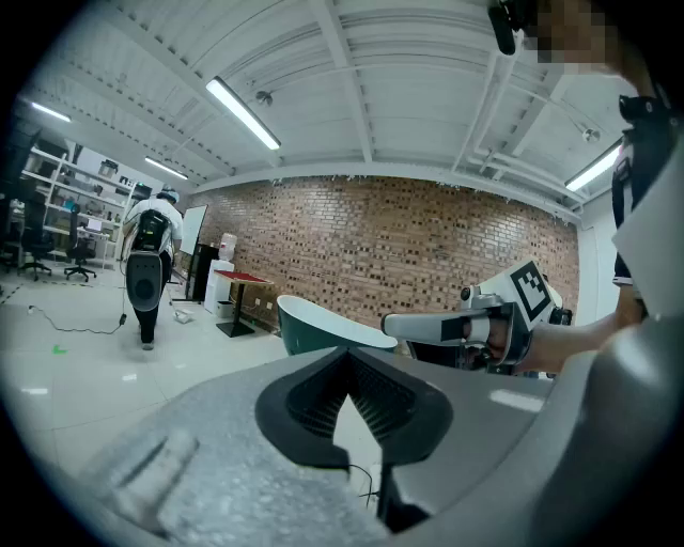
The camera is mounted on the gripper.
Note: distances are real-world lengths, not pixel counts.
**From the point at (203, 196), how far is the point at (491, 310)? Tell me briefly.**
roughly 5.37 metres

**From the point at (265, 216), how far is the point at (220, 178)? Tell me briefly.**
roughly 2.30 metres

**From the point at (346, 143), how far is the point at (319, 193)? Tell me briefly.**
roughly 0.86 metres

